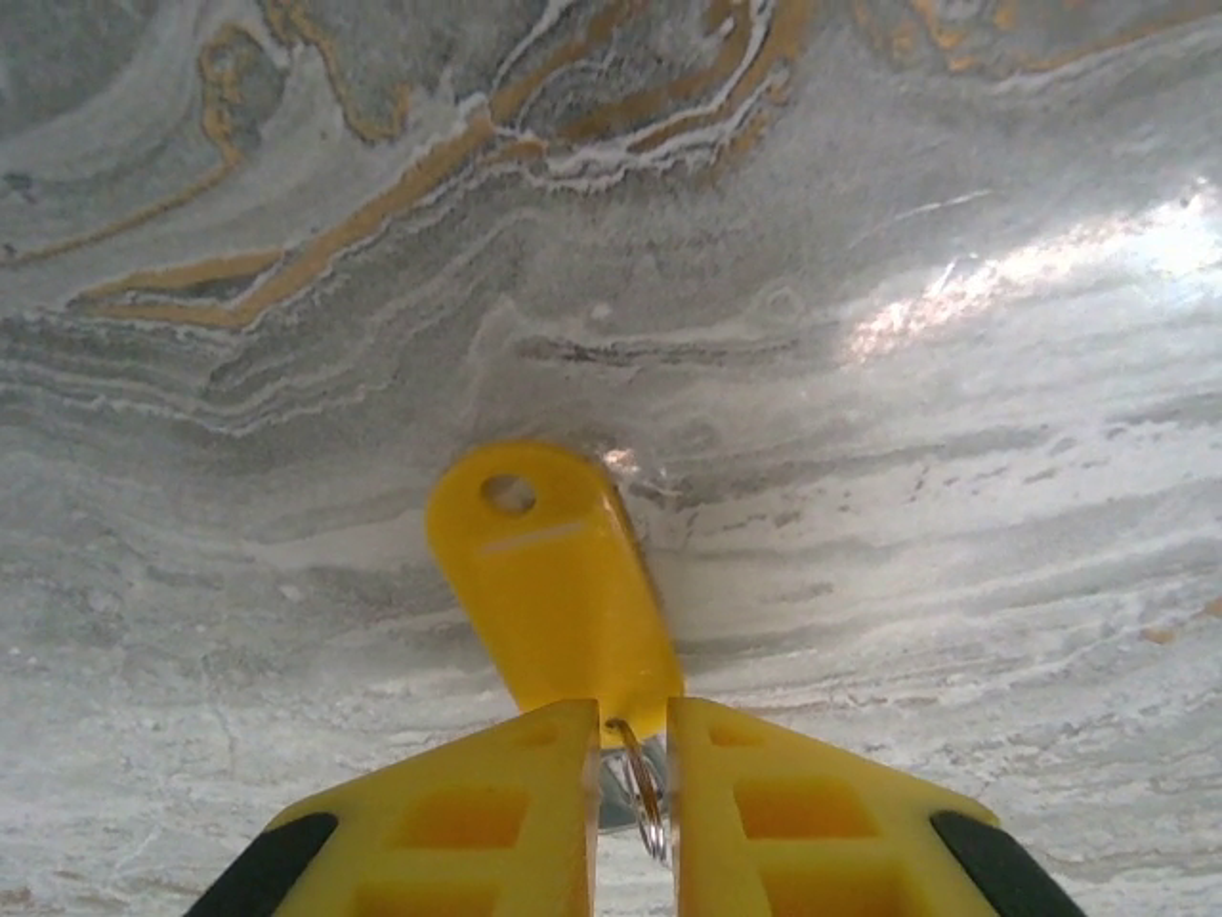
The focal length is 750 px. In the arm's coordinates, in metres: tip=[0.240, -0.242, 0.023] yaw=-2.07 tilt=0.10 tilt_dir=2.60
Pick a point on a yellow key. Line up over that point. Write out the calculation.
Yellow key: pixel (545, 574)
Spot straight below the gripper: (631, 698)
Offset right in the image ≈ -0.009 m
Offset up in the image ≈ 0.021 m
Image right, in the arm's axes = (cos(yaw), sin(yaw)) = (cos(-2.07), sin(-2.07)) = (-0.479, -0.878)
Image up, in the arm's axes = (-sin(yaw), cos(yaw)) = (0.878, -0.479)
Move = offset right * image right + offset up * image up = -0.009 * (-0.479, -0.878) + 0.021 * (0.878, -0.479) = (0.023, -0.002) m
New position = tip + move = (0.240, -0.242) + (0.023, -0.002) = (0.263, -0.244) m
Distance to move = sqrt(0.023^2 + (-0.002)^2) = 0.023 m
Already lined up (within 0.02 m)? 0.023 >= 0.02, so no
